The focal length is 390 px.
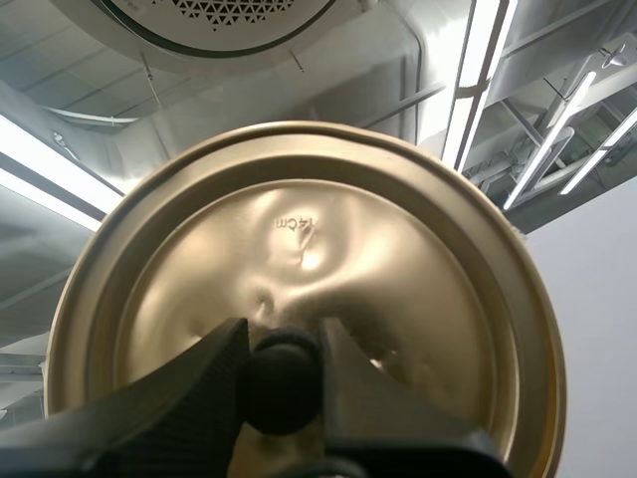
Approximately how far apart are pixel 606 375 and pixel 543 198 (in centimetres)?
385.8

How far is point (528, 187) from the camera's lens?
3.707 meters

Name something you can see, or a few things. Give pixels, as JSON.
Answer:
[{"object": "gold lid", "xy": [298, 259]}]

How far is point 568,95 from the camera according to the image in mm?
2794

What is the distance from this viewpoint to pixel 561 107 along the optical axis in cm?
286.7

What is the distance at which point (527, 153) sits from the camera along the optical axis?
3.559 metres

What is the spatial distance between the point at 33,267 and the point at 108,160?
85.8cm

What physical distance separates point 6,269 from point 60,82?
1.146 meters

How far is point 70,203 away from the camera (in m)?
1.002

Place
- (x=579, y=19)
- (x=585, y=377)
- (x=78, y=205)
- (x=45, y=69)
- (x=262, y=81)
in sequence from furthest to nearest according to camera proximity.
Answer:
1. (x=579, y=19)
2. (x=262, y=81)
3. (x=45, y=69)
4. (x=78, y=205)
5. (x=585, y=377)

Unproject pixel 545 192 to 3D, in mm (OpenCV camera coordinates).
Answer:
(2310, -475, 4027)

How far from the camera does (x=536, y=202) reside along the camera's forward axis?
13.218 ft

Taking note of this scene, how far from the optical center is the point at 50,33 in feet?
4.230

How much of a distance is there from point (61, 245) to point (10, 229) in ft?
0.788

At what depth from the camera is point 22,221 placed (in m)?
1.760

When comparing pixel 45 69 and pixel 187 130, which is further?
pixel 187 130

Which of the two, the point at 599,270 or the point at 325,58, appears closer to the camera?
the point at 599,270

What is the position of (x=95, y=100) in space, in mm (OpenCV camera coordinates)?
(-932, -558, 1550)
